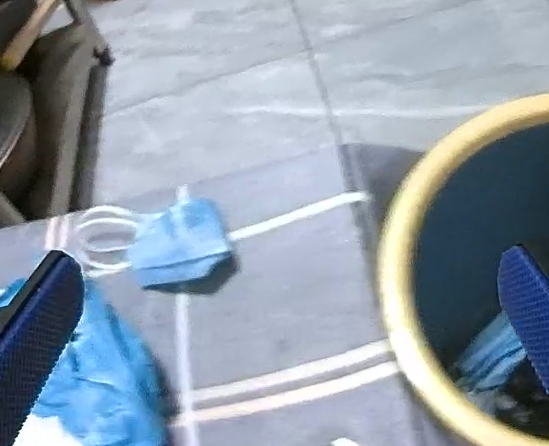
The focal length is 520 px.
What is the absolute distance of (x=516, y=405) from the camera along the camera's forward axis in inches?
16.82

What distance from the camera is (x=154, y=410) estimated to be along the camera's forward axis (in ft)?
1.00

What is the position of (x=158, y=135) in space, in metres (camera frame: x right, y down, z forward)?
(-0.194, -0.141, 0.843)

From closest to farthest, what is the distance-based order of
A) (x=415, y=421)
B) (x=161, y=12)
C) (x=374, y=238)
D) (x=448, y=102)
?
(x=415, y=421), (x=374, y=238), (x=448, y=102), (x=161, y=12)

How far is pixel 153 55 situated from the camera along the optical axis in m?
0.99

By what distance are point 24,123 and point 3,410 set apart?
0.60 metres

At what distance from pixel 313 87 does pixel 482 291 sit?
46.0 centimetres

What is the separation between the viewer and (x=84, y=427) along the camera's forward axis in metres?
0.29

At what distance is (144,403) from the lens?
0.982 feet

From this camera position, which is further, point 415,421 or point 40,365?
point 415,421

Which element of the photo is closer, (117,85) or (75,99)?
(75,99)

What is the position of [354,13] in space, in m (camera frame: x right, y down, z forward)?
(0.147, -0.378, 0.887)

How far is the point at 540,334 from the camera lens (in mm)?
90

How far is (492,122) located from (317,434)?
23.7 cm

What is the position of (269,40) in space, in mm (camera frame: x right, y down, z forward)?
(-11, -333, 911)

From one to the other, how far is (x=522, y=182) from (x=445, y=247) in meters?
0.08

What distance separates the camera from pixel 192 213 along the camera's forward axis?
14.48 inches

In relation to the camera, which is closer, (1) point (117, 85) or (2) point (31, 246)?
(2) point (31, 246)

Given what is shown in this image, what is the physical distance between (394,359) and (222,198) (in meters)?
0.19

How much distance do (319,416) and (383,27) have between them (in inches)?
28.71

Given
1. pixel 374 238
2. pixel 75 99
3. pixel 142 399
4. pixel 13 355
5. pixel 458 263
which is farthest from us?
pixel 75 99

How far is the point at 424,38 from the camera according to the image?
802 millimetres

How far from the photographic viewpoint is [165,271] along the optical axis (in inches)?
14.51
